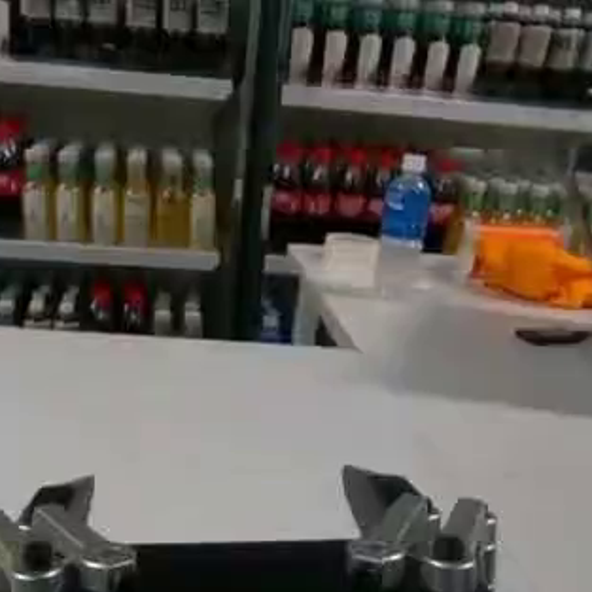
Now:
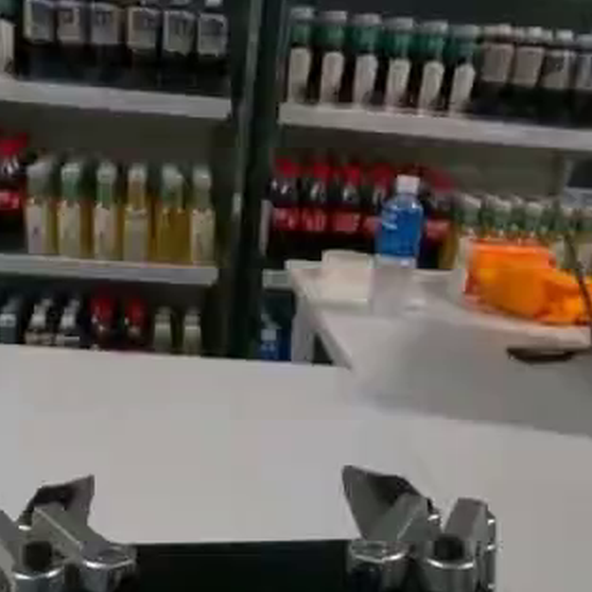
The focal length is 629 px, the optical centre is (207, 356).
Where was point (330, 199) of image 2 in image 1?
[333, 182]
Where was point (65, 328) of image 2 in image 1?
[63, 314]
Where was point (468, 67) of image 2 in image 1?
[474, 46]
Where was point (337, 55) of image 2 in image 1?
[340, 35]
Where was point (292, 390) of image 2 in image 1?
[295, 375]
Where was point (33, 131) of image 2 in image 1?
[30, 114]
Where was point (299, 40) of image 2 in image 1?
[302, 19]
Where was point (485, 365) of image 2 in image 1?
[494, 348]
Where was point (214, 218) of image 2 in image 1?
[215, 202]
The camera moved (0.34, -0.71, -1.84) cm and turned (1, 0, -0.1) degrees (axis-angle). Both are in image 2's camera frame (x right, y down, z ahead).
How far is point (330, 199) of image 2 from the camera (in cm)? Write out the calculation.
Same point in image 1: (333, 182)
Lens distortion: small
Corrected for the turn = (333, 182) rotated by (-1, 0, 0.1) degrees = (333, 194)
Shift in y = 194 - 199 = -5 px, too small to triangulate
Estimated depth ≈ 142.7 cm
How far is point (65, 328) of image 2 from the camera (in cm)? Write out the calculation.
Same point in image 1: (63, 314)
Lens distortion: small
Corrected for the turn = (63, 314) rotated by (-1, 0, 0.1) degrees = (63, 325)
Shift in y = 325 - 328 = -3 px, too small to triangulate
Estimated depth ≈ 144.6 cm
